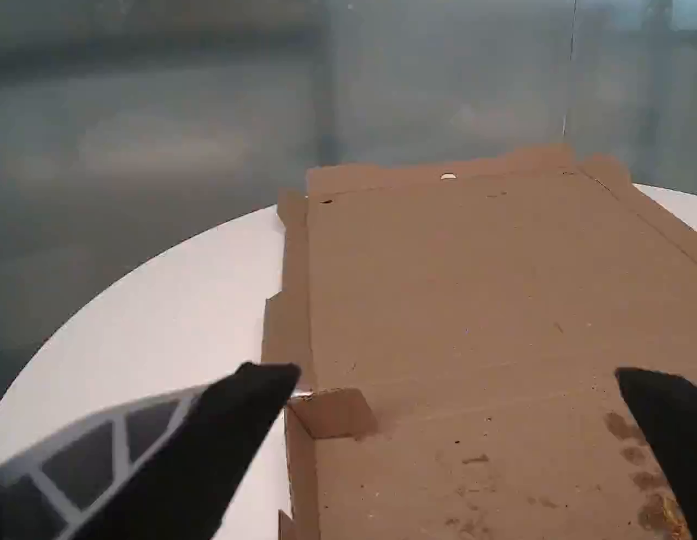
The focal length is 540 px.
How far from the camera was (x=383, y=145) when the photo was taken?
0.89 meters

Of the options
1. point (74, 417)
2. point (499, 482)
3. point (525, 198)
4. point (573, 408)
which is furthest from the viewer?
point (525, 198)

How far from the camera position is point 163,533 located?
0.08 metres

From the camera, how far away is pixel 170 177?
2.669 feet

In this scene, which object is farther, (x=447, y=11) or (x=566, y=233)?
(x=447, y=11)

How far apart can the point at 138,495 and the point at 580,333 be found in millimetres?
416

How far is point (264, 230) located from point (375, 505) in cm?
41.6

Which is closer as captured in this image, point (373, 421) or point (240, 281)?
point (373, 421)

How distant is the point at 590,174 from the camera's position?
0.73 meters

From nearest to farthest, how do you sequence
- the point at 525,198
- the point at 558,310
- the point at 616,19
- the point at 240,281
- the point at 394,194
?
the point at 558,310
the point at 240,281
the point at 525,198
the point at 394,194
the point at 616,19

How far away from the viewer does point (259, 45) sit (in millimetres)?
765

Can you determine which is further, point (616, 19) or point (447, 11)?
point (616, 19)

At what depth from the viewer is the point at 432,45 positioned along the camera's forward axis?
83.1 cm

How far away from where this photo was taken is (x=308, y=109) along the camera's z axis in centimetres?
82.9

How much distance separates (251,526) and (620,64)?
101.2 cm

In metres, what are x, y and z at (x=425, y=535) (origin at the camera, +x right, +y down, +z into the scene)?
(0.039, 0.146, 0.287)

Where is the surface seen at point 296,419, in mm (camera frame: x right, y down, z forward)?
(-34, 94, 346)

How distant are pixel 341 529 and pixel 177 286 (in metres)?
0.34

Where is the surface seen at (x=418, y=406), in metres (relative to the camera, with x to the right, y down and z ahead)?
(0.047, 0.097, 0.375)

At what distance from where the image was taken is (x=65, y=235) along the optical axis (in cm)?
80.2

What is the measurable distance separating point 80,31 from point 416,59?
19.04 inches

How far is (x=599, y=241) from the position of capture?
0.56 meters

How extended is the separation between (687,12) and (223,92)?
921 millimetres
